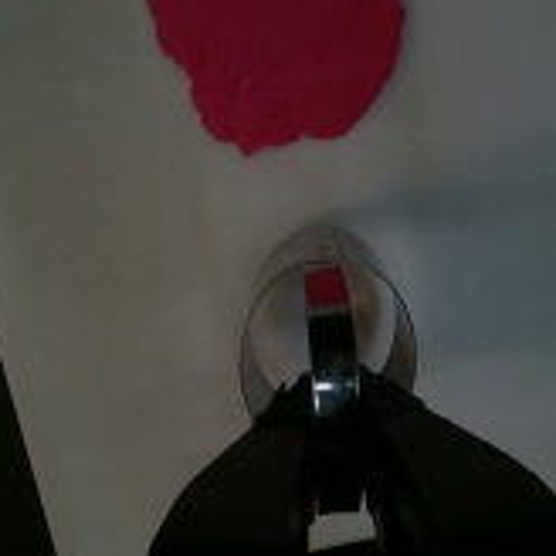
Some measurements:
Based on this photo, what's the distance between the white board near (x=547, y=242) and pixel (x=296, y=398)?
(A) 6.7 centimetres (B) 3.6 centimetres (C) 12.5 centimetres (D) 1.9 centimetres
(C) 12.5 centimetres
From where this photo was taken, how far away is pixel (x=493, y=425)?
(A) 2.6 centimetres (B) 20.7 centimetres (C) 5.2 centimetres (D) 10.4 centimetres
(B) 20.7 centimetres
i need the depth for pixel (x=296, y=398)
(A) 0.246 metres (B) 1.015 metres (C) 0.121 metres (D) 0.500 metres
(C) 0.121 metres
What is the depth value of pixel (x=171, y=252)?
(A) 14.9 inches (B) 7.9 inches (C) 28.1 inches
(B) 7.9 inches
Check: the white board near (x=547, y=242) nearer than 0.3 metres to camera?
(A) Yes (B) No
(A) Yes
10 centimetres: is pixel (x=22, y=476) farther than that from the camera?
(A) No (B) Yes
(B) Yes
